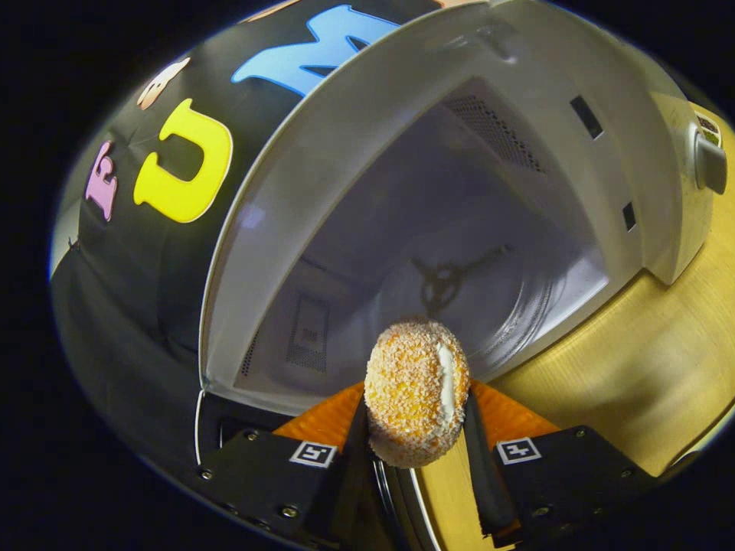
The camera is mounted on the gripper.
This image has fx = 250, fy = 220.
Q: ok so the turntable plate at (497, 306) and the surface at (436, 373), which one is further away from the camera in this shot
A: the turntable plate at (497, 306)
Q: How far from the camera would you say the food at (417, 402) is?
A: 3.7 in
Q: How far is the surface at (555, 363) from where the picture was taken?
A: 5.8 in
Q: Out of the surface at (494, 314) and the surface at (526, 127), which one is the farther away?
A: the surface at (494, 314)
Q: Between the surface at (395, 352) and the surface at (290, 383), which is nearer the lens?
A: the surface at (395, 352)
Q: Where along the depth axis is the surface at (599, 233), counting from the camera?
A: 3.4 in
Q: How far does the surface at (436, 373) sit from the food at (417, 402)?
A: 0.7 in
